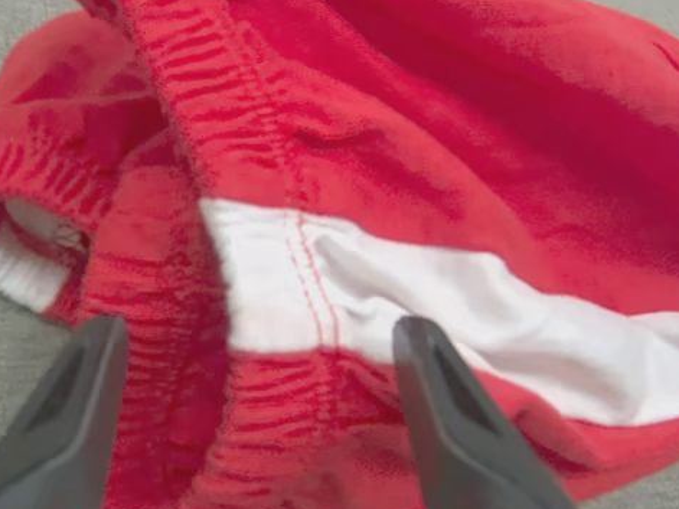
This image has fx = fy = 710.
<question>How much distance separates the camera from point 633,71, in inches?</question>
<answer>5.8 inches</answer>
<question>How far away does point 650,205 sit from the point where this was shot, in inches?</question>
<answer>6.7 inches</answer>
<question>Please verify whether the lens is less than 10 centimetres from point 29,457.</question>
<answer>yes</answer>
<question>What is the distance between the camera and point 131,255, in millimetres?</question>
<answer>109 millimetres</answer>
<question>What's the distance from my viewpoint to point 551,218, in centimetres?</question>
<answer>16.4 centimetres</answer>
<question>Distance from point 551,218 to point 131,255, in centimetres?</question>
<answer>9.8 centimetres</answer>
